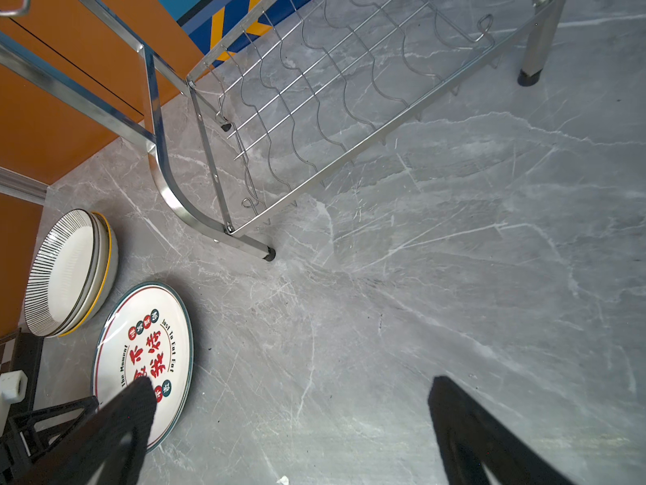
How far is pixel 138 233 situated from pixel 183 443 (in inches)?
12.40

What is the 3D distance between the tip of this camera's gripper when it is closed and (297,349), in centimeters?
20.7

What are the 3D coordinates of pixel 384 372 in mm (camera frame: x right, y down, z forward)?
(54, 111, 259)

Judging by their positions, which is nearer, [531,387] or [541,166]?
[531,387]

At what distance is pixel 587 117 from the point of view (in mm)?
253

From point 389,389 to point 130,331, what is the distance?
0.371 metres

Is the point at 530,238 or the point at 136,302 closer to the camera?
the point at 530,238

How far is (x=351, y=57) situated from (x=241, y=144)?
19.0cm

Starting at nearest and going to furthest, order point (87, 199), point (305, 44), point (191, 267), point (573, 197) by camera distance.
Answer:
point (573, 197), point (191, 267), point (305, 44), point (87, 199)

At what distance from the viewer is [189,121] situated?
47.3cm

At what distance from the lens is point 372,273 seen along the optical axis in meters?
0.285

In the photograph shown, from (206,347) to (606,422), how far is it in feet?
1.185

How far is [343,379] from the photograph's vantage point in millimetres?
270

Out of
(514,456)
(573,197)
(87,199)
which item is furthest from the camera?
(87,199)

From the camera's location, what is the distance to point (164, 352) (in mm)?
350

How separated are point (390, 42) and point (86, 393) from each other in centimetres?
64.8

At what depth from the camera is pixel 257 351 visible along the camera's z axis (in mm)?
309

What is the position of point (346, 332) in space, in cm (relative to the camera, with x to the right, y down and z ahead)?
(2.2, 8.5, 28.0)

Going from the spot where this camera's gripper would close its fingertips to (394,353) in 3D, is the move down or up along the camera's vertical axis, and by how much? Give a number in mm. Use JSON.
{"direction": "down", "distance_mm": 46}

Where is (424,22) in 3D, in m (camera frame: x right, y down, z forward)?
(0.120, -0.249, 0.338)

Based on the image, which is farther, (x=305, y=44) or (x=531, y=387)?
(x=305, y=44)

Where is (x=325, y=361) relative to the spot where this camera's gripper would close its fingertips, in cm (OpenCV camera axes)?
(1.0, 6.4, 18.4)

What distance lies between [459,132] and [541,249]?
12.5 centimetres

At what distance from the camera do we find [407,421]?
0.243m

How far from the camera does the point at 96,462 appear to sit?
0.213ft

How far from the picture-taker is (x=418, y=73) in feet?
1.057

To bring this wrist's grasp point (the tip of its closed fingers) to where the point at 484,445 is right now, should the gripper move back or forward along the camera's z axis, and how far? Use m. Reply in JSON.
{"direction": "back", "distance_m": 0.022}
